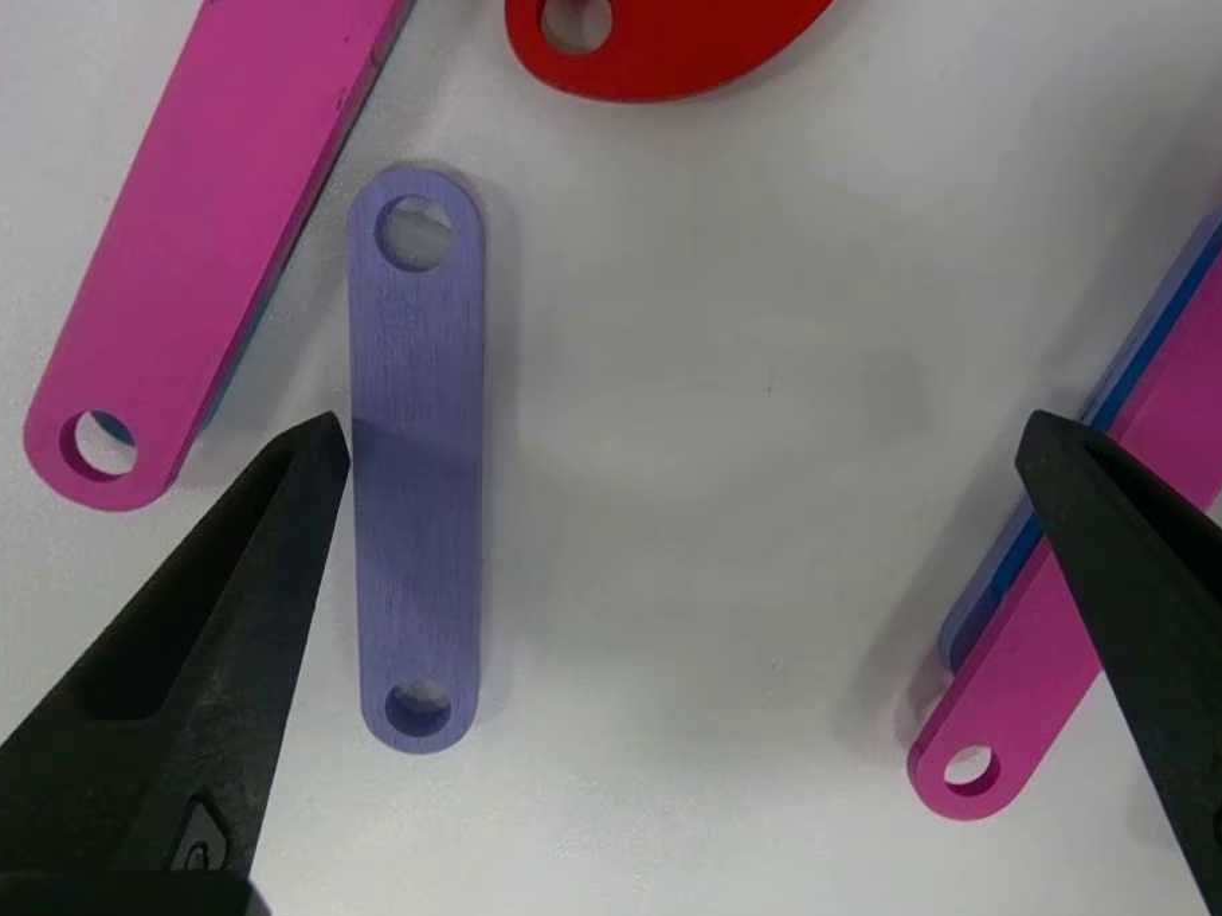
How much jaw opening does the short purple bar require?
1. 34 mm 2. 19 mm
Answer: 2
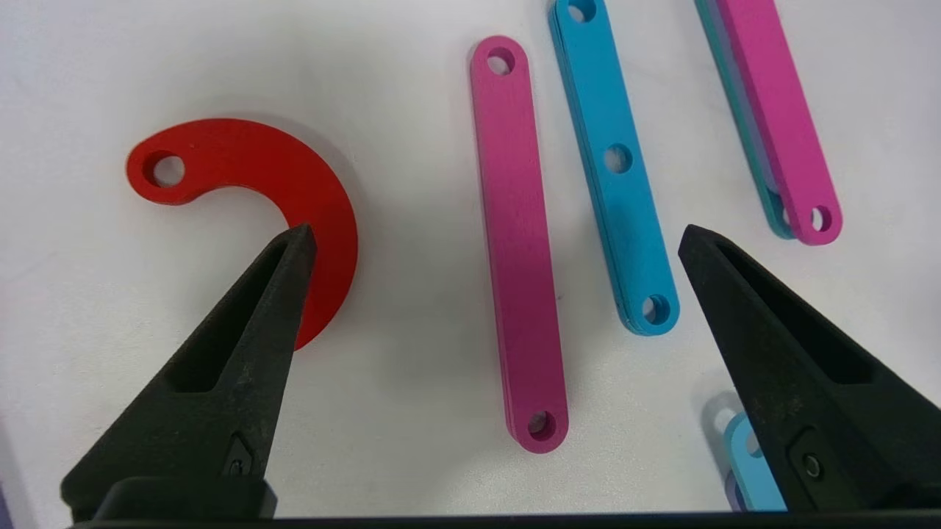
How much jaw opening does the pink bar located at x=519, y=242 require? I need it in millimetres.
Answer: 20 mm
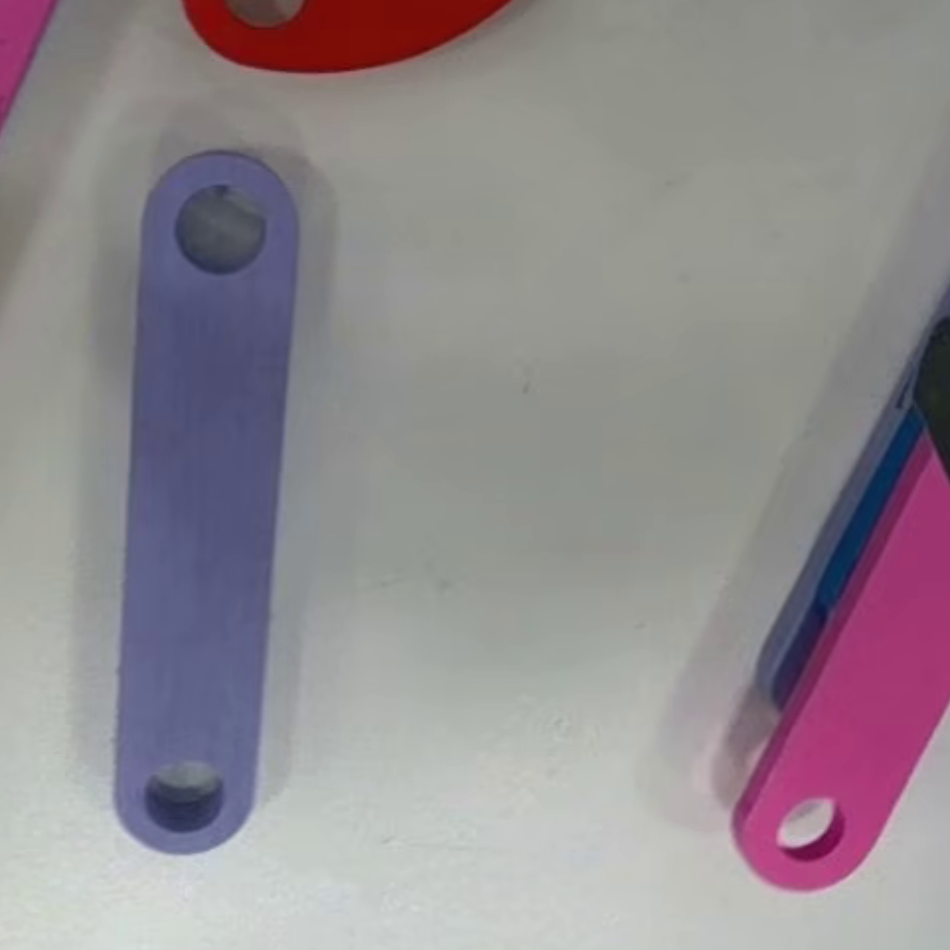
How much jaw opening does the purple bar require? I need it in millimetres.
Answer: 18 mm
